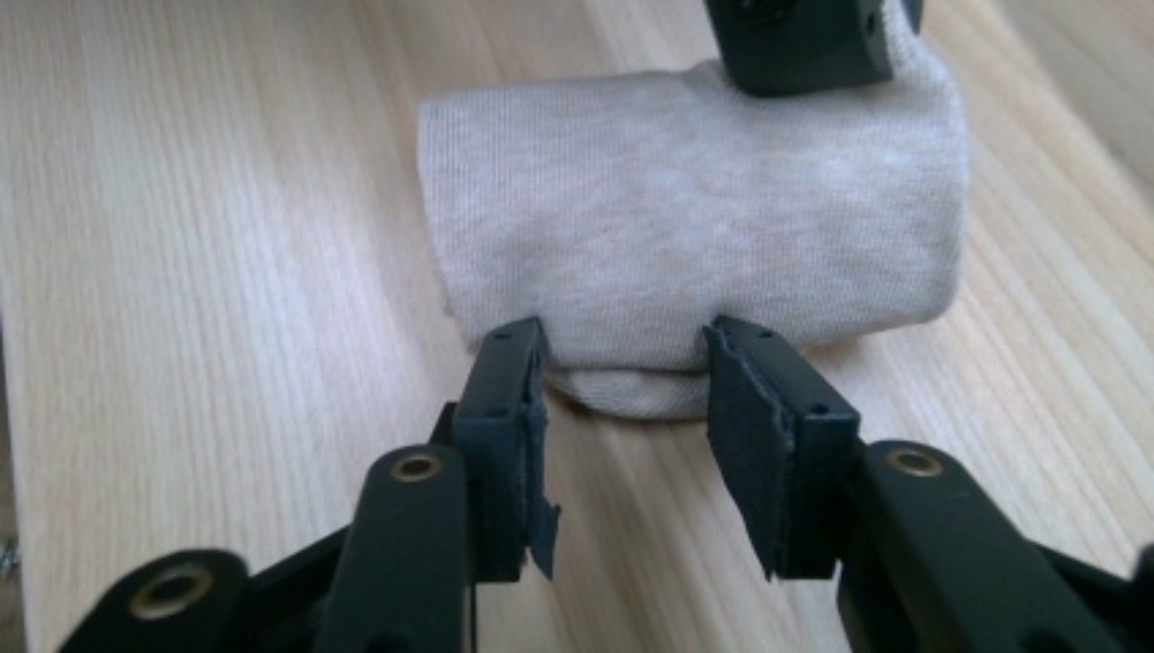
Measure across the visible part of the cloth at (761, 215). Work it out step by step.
Physical size ≈ 8.4 cm
Edge pixels: (444, 283), (965, 173)
Apparent size = sqrt((965 - 444)^2 + (283 - 173)^2) = 532 px
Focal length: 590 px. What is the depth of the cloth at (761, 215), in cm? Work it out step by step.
Depth = focal length * physical size / apparent size = 590 * 8.4 / 532 = 9.3 cm
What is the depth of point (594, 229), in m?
0.10
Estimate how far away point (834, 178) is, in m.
0.09
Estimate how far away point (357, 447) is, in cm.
10.8
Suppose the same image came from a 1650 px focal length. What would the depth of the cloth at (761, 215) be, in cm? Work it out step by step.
Depth = focal length * physical size / apparent size = 1650 * 8.4 / 532 = 26.1 cm
